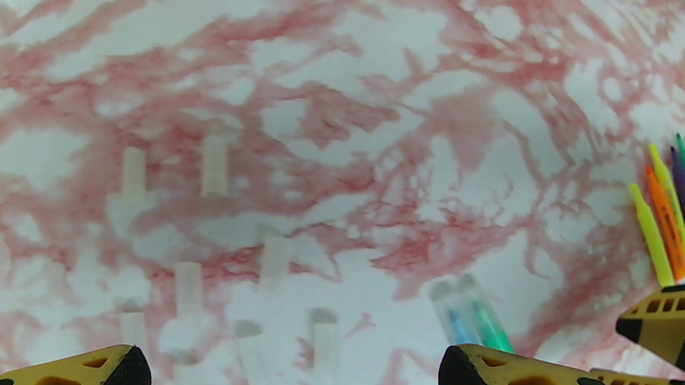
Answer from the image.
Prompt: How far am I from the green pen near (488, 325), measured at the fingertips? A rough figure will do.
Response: I'd put it at 190 mm.

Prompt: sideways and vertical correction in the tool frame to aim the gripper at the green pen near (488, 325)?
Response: Move 133 mm to the right and 105 mm down.

